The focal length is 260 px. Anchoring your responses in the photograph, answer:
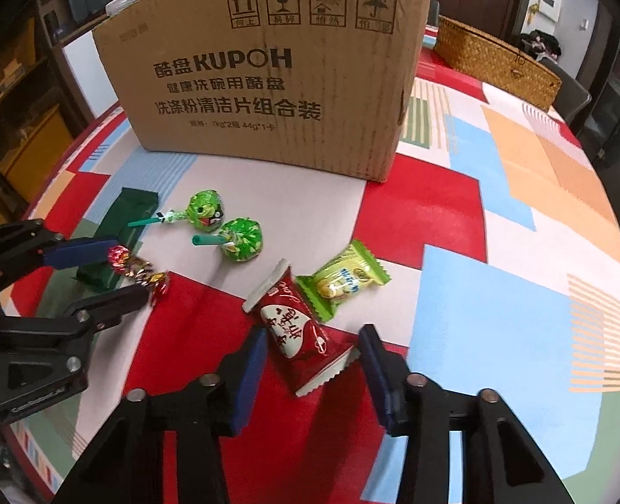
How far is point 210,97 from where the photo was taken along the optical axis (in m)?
0.141

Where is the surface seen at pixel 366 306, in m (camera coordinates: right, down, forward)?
(0.031, 0.030, 0.136)

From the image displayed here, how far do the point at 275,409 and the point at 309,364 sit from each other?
34 mm

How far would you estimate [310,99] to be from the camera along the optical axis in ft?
0.421

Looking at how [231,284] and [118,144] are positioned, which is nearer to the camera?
[231,284]

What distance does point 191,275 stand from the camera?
0.486 feet

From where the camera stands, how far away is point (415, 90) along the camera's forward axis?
26.1 cm

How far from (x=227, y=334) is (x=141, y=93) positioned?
19.3 centimetres

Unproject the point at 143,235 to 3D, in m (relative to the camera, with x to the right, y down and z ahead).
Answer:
(-0.125, -0.013, 0.165)

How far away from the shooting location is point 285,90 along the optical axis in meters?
0.127

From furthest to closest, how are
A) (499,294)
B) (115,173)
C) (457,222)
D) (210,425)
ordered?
(115,173) → (457,222) → (499,294) → (210,425)

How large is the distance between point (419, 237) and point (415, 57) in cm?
10.9

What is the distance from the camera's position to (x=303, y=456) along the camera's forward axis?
0.324ft

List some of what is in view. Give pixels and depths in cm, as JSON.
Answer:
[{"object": "red snack packet", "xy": [305, 333], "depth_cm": 11.1}]

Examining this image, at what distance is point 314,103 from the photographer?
0.429 feet

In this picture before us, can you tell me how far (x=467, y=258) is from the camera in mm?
148

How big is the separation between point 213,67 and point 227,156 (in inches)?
3.37

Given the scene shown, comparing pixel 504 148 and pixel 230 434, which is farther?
pixel 504 148
